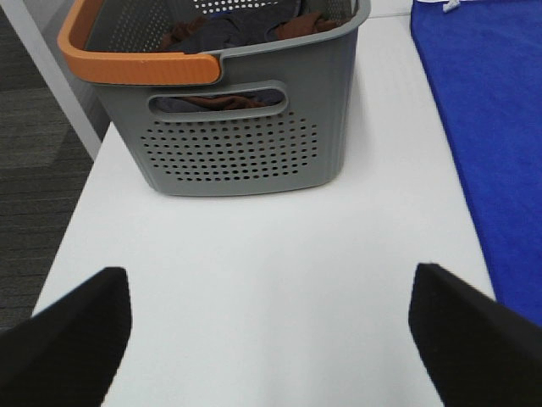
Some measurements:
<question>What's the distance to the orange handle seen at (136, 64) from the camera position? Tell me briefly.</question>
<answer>It's roughly 320 mm from the lens.</answer>
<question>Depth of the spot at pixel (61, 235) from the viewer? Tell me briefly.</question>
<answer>1268 mm.</answer>
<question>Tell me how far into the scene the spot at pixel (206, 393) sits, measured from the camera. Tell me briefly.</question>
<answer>The spot at pixel (206, 393) sits about 342 mm away.</answer>
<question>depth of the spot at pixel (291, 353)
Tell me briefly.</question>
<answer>It's 356 mm away.</answer>
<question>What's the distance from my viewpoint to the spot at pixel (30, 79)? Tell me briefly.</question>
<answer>1832 mm or so.</answer>
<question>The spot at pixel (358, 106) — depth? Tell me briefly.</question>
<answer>549 mm, roughly.</answer>
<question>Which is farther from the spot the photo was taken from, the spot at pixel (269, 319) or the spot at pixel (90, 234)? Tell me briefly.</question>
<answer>The spot at pixel (90, 234), it's more distant.</answer>
